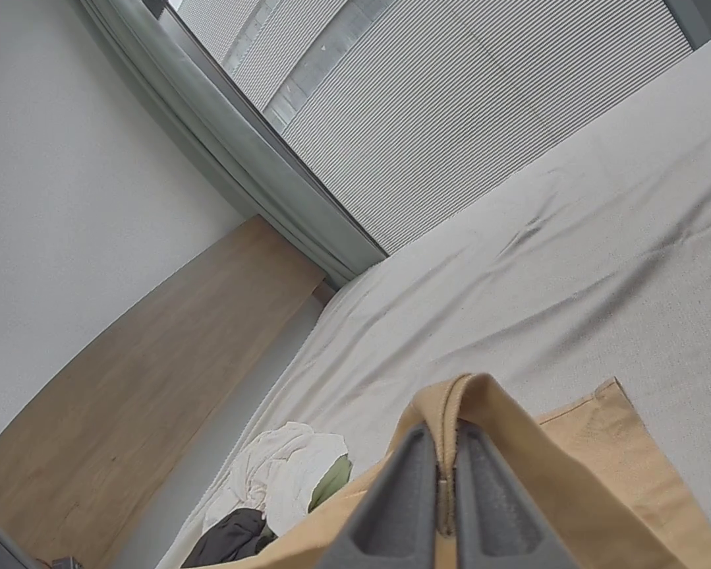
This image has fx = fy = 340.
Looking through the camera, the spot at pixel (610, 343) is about 24.3 cm away.
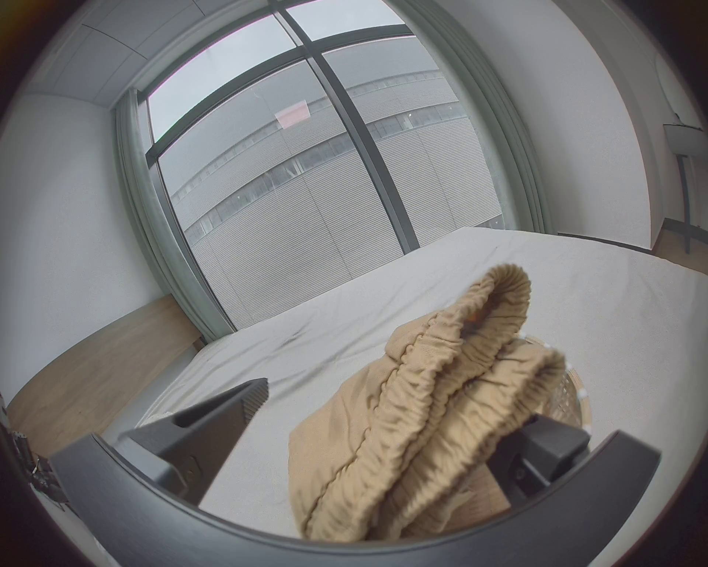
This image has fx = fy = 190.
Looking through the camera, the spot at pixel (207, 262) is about 115.7 cm away.
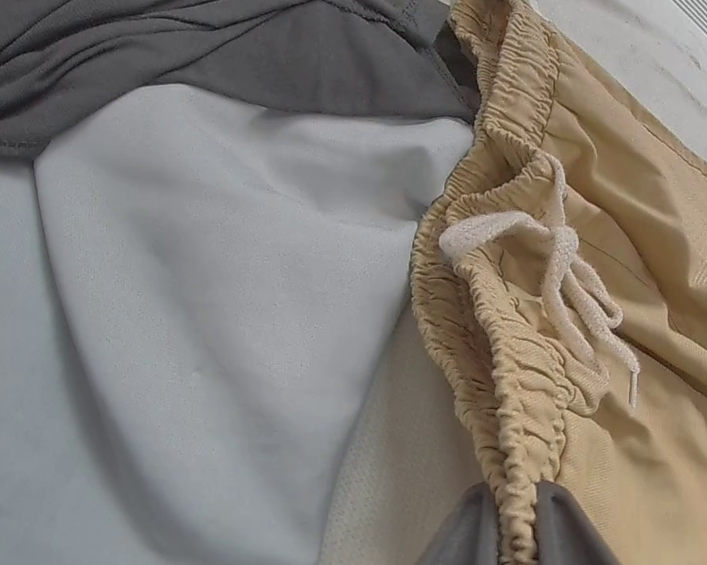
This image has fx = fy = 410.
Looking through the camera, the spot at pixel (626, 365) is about 14.1 cm away.
